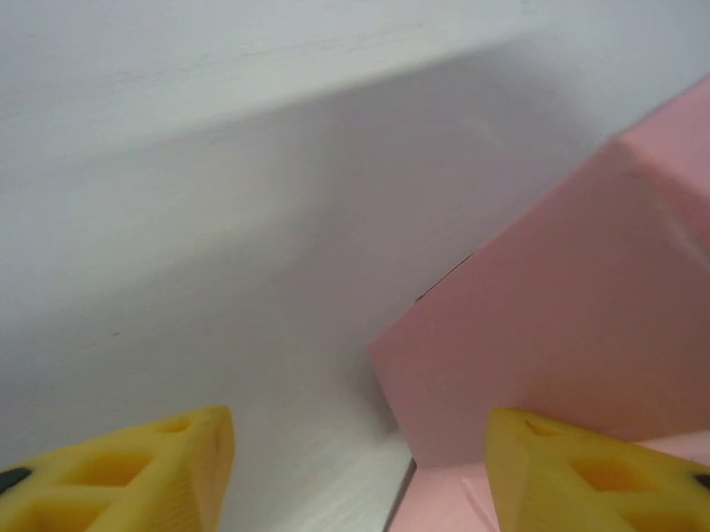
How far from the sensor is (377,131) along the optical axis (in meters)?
0.19

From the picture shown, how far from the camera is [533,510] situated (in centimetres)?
6.8

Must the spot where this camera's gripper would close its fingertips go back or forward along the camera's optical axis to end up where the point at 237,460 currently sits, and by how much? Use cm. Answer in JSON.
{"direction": "forward", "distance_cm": 3.0}

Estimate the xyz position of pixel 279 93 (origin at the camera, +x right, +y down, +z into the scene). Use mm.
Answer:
(-29, -70, 176)

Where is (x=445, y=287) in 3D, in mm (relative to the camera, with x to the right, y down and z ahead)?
(22, 5, 101)

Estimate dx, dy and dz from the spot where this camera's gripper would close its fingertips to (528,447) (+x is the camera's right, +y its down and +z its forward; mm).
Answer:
(27, -5, -22)

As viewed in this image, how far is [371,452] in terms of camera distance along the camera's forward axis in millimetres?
140

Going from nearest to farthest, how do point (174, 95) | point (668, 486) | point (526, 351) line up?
point (668, 486) < point (526, 351) < point (174, 95)

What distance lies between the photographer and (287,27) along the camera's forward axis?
19.2 centimetres

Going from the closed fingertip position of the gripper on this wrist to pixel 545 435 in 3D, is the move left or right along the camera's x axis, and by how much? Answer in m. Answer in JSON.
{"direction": "right", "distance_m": 0.033}

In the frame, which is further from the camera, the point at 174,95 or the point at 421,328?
the point at 174,95

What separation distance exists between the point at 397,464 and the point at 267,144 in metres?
0.12

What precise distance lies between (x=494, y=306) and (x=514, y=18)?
26.5 cm

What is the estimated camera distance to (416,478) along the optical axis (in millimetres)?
142

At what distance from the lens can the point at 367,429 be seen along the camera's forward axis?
5.61 inches

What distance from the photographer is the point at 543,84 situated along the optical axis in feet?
0.87

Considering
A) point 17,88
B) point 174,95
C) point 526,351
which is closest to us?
point 526,351

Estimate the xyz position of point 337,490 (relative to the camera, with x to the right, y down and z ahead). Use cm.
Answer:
(-0.4, 6.9, 13.2)

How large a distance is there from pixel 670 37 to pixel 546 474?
1.531ft

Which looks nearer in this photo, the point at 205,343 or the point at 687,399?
the point at 687,399

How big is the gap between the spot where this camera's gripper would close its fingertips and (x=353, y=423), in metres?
0.05

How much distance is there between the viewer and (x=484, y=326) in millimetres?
93

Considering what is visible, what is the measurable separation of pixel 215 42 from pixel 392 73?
0.272ft

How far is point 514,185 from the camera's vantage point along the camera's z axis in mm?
219

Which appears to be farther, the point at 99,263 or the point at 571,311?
the point at 99,263

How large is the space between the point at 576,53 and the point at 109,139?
30.1 cm
